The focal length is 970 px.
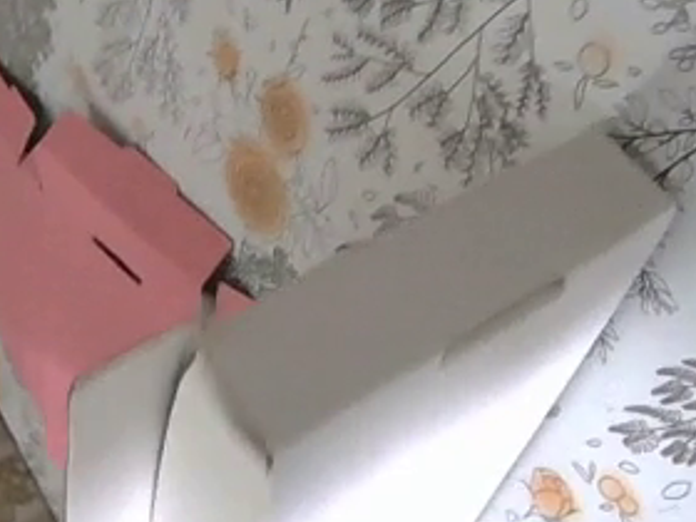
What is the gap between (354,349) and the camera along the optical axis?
0.189 metres

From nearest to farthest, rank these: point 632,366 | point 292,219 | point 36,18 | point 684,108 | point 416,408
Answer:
1. point 416,408
2. point 684,108
3. point 632,366
4. point 292,219
5. point 36,18

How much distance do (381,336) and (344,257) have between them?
2.0 centimetres

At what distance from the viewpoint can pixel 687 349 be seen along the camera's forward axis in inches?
10.54

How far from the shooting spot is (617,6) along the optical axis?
245mm

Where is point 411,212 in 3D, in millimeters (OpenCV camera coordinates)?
(20, -16, 329)

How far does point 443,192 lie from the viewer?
315 millimetres

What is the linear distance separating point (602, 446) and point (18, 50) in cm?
38.9

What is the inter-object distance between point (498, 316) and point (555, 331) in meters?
0.040

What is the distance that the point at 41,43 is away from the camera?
1.654 ft

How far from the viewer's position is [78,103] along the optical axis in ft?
1.621

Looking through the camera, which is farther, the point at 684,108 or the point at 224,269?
the point at 224,269

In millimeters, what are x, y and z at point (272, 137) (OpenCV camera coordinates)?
(-30, -48, 374)

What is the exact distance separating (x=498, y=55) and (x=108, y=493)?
16.1cm

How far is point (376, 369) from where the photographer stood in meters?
0.187

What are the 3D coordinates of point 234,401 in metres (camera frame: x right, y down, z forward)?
(-0.021, 0.025, 0.176)

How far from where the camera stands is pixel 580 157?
0.246 metres

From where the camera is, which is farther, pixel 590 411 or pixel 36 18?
pixel 36 18

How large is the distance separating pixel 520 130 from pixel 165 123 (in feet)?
0.659

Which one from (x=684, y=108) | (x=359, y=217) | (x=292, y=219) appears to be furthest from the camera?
(x=292, y=219)

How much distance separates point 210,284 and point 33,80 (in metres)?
0.186

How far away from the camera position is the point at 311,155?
36.0cm

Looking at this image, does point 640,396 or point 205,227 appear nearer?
point 640,396
